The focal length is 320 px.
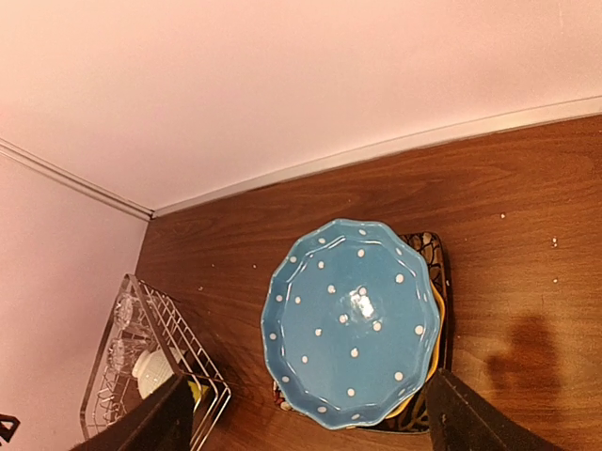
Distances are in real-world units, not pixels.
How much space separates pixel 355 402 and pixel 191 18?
40.4 centimetres

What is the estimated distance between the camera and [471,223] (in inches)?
11.40

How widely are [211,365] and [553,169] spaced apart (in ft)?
1.657

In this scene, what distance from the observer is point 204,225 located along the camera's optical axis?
607 mm

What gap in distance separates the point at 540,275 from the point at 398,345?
0.471 feet

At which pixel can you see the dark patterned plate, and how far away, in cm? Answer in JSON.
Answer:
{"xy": [428, 246], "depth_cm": 28.6}

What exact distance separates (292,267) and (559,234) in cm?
27.4

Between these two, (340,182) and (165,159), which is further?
(165,159)

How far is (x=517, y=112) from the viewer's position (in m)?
0.294

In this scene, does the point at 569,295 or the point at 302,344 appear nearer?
the point at 569,295

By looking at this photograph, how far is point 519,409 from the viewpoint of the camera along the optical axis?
0.643 feet

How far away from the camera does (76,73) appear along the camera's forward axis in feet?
1.122

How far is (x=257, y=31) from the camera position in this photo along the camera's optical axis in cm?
27.8

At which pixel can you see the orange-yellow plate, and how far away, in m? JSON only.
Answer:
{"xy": [440, 303], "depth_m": 0.240}

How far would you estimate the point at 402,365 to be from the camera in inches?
9.35

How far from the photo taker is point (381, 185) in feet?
1.237

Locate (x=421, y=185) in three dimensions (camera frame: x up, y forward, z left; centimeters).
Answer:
(4.3, 34.2, -13.1)

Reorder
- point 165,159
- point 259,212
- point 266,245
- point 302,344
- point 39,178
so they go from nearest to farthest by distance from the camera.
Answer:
point 302,344
point 266,245
point 259,212
point 165,159
point 39,178

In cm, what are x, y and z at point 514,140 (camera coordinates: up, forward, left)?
(8.9, 28.5, -22.4)
